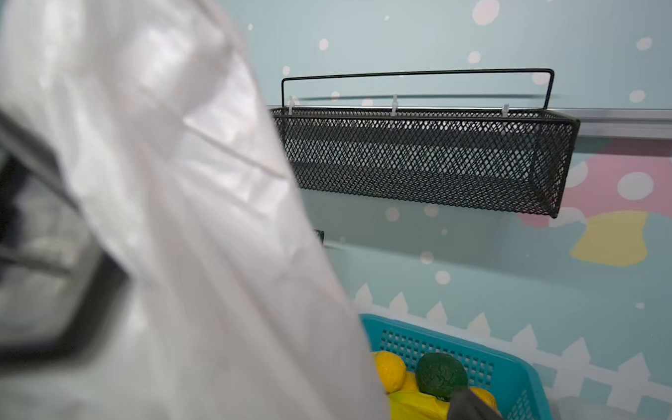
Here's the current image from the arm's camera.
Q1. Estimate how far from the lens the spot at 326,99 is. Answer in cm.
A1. 57.6

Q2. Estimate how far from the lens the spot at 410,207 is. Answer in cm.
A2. 56.0

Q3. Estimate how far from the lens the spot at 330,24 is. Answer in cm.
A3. 55.6

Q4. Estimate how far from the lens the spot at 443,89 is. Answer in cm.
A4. 52.0

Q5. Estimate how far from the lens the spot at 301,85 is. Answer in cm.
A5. 58.5

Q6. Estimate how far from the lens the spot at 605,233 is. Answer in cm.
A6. 48.7

